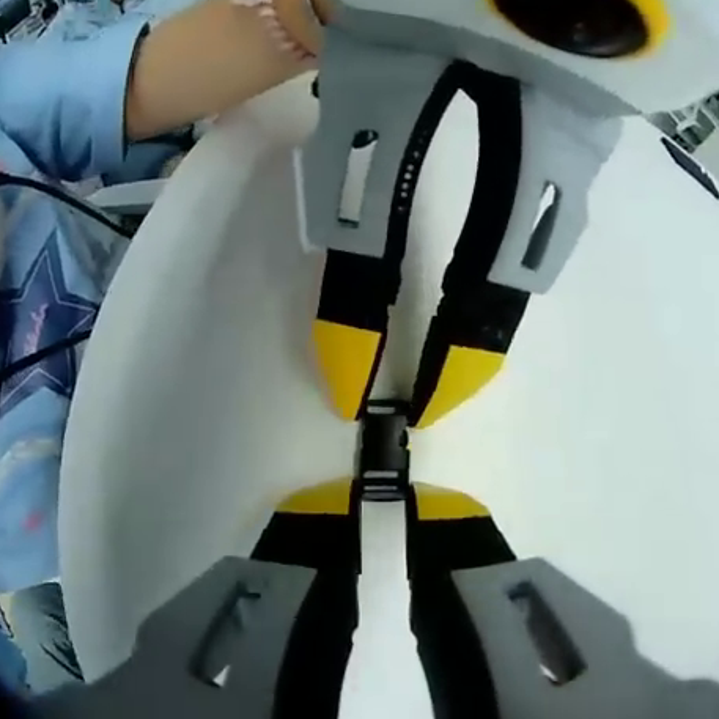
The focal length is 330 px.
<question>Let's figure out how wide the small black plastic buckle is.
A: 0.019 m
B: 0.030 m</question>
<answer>A</answer>
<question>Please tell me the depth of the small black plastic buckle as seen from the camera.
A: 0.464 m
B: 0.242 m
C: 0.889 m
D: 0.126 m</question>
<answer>D</answer>
